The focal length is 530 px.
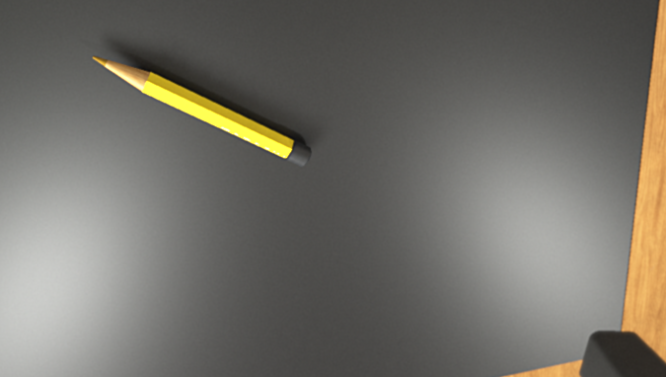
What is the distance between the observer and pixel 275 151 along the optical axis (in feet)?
0.829

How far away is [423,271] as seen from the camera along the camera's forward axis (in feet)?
1.058

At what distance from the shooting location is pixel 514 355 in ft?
1.241

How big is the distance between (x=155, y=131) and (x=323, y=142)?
8.2 cm

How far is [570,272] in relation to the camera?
0.336 metres

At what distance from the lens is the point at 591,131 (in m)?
0.278

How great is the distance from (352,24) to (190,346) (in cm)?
23.0

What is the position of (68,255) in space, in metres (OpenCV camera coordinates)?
(-0.148, 0.037, 0.287)

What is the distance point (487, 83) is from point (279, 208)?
12.2cm

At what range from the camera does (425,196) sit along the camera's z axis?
0.290 metres

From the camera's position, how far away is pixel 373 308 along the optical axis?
336 mm

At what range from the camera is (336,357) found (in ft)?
1.183

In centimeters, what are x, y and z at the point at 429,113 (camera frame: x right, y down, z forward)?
(4.7, -3.6, 26.2)

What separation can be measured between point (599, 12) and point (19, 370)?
0.392 metres

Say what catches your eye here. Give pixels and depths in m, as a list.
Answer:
- pencil (211,112): 0.237 m
